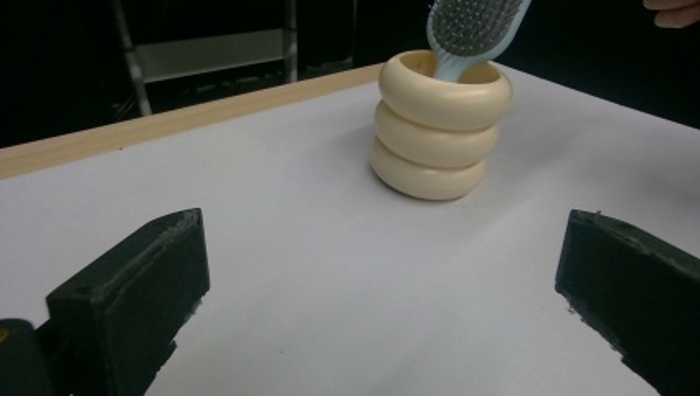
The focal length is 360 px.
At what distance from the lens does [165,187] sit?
286mm

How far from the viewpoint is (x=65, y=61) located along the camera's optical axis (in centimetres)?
110.7

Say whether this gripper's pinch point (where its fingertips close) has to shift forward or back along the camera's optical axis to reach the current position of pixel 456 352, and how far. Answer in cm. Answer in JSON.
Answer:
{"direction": "forward", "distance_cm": 8.6}

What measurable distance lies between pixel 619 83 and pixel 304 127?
590 millimetres

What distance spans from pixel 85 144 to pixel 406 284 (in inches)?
13.77

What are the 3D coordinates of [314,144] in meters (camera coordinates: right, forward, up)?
(-0.035, 0.358, 0.054)

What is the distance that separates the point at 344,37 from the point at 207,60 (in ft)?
3.461

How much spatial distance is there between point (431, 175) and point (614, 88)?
22.26 inches

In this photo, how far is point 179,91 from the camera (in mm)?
1907

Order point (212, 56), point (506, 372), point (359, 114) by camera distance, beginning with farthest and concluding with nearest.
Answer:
point (212, 56), point (359, 114), point (506, 372)

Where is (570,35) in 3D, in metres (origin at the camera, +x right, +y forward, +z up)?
(0.410, 0.661, 0.303)

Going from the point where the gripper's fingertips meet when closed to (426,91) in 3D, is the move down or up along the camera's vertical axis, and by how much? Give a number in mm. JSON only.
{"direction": "up", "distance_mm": 81}

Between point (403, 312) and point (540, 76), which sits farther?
point (540, 76)

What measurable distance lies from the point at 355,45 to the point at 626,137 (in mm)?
1442

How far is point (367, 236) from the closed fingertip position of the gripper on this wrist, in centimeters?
15.2

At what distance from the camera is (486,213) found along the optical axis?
299 mm

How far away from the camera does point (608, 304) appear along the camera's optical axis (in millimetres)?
73

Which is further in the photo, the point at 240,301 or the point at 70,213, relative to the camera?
the point at 70,213

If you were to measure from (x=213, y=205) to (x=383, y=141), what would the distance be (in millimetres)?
142

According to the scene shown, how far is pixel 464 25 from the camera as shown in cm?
26.6

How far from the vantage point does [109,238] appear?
239 mm

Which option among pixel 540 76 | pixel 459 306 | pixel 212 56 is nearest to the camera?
pixel 459 306

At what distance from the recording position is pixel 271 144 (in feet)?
1.150

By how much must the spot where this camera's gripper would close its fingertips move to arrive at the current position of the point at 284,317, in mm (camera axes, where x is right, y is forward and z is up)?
(-47, 92, -61)

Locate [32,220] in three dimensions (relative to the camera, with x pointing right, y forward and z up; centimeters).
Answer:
(-21.9, 24.5, -1.5)

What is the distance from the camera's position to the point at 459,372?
0.627 feet
